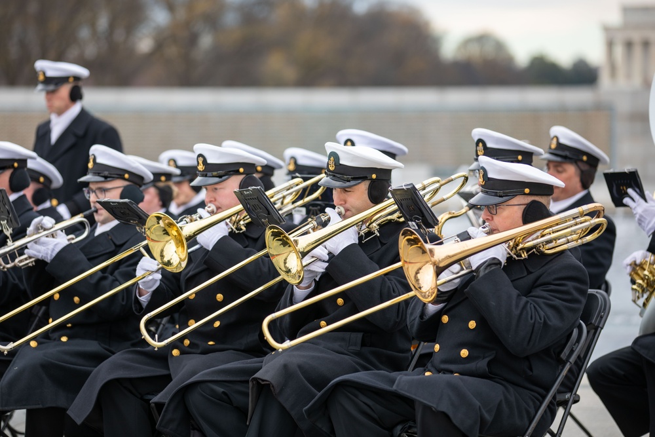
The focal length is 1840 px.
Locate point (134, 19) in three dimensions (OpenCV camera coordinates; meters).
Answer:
(-7.30, -7.53, 69.69)

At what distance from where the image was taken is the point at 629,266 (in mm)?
9477

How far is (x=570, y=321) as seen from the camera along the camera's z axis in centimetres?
786

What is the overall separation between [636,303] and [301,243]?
7.01 ft

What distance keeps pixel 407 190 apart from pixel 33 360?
2.97 metres

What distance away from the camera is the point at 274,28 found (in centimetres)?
7781

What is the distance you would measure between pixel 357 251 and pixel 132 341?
90.8 inches

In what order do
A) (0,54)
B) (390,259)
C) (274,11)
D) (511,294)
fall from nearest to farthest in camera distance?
(511,294)
(390,259)
(0,54)
(274,11)

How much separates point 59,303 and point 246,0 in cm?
6867

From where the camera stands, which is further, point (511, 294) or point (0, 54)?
point (0, 54)

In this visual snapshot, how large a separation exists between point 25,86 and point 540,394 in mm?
61621

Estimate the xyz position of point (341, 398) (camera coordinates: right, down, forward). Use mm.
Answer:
(62, 795, 8164)

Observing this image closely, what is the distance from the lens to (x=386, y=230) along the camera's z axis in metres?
9.40

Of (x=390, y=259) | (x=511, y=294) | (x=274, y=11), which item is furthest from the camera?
(x=274, y=11)

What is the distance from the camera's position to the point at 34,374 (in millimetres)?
9703

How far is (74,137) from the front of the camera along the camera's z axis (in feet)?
48.4

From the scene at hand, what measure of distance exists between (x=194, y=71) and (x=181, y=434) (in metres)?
67.8

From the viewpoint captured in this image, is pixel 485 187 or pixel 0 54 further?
pixel 0 54

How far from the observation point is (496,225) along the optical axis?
324 inches

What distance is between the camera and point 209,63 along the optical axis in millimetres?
76437

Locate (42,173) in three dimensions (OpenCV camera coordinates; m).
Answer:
(-1.99, -0.32, 12.90)

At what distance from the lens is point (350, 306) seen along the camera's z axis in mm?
9070

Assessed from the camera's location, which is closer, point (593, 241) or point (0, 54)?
point (593, 241)
